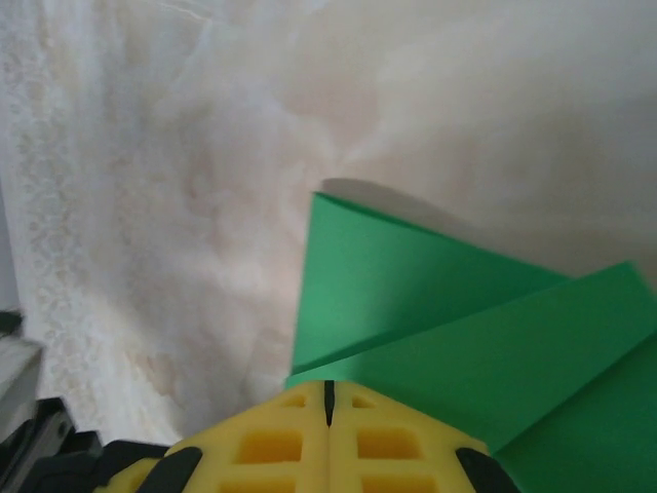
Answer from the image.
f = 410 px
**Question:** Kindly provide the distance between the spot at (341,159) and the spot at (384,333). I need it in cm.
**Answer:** 4.6 cm

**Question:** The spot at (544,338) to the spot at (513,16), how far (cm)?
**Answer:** 5.7 cm

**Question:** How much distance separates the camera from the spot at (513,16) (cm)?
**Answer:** 7.2 cm

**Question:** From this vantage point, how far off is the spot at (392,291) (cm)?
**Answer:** 9.6 cm

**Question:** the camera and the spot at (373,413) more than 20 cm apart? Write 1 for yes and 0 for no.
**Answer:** 0

